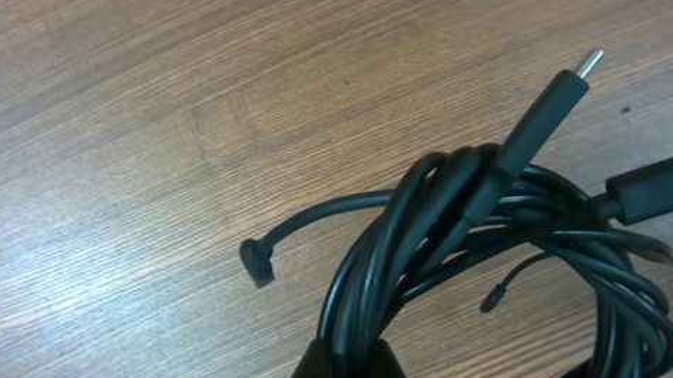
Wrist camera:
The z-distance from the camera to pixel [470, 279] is 301 millimeters.
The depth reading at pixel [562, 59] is 320 millimeters.
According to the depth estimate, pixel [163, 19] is 338 millimeters from the camera.
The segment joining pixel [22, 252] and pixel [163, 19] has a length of 188 millimeters.
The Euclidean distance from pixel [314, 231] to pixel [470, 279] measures 108 millimeters.
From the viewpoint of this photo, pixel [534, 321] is 296 millimeters away.
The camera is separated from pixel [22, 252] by 318 millimeters.
